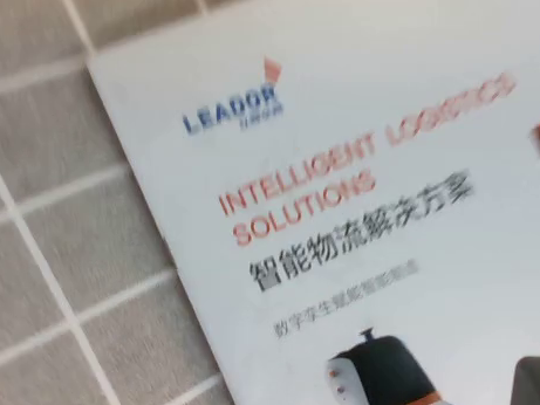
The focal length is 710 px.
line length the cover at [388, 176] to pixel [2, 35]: 173 millimeters.
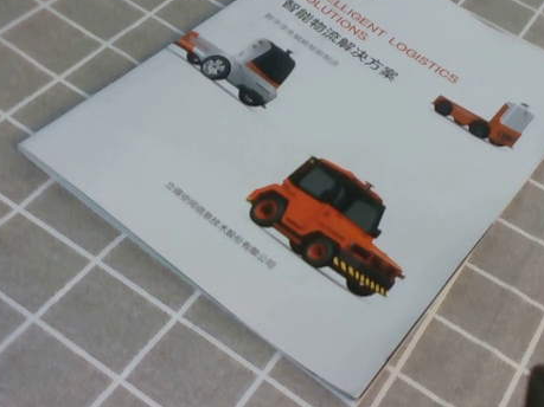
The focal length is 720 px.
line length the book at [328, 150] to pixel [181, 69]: 101 millimeters.
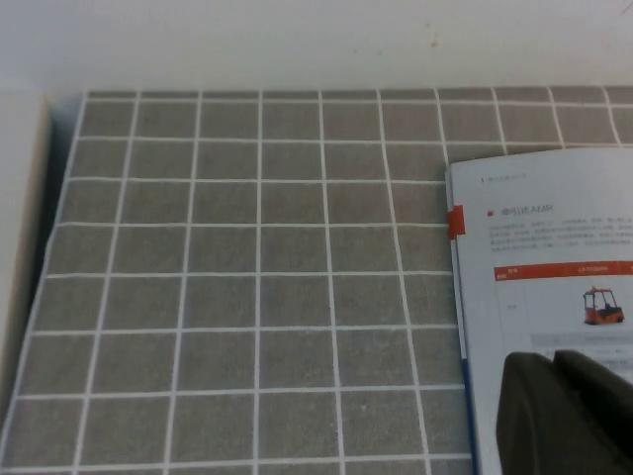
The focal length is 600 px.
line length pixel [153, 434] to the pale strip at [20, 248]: 164 millimeters.
